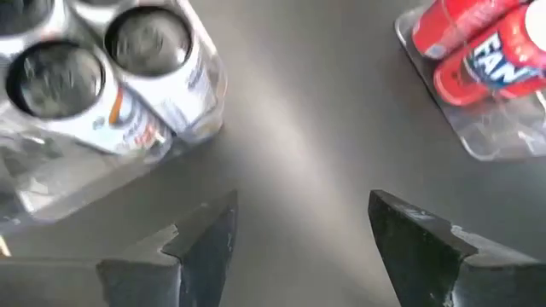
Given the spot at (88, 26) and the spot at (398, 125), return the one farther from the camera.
the spot at (398, 125)

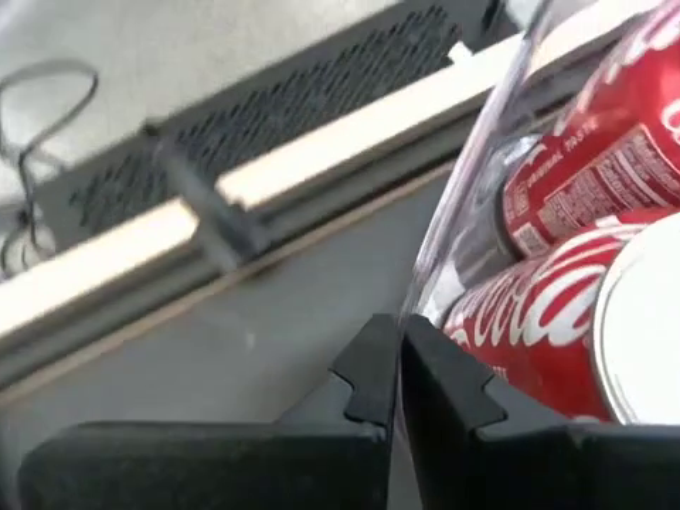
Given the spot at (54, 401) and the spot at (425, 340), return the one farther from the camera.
the spot at (54, 401)

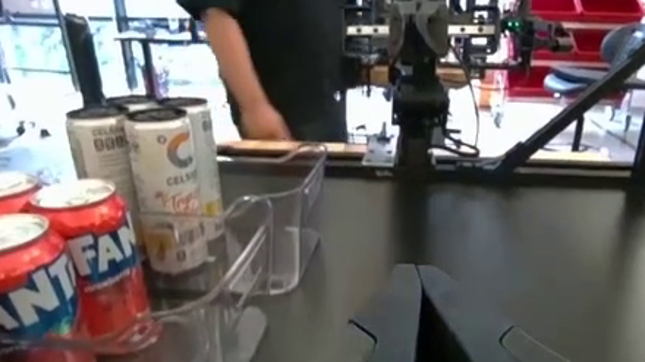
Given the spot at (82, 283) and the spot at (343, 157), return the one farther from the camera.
the spot at (343, 157)

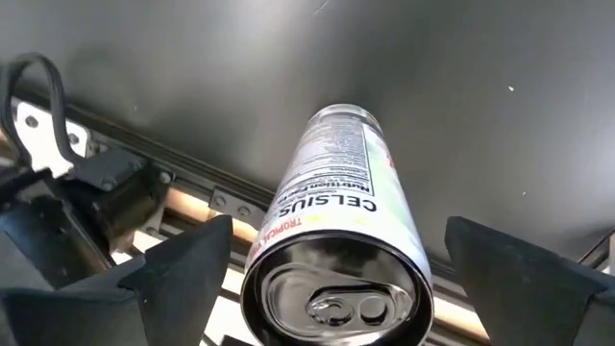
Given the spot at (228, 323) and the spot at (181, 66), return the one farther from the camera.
the spot at (228, 323)

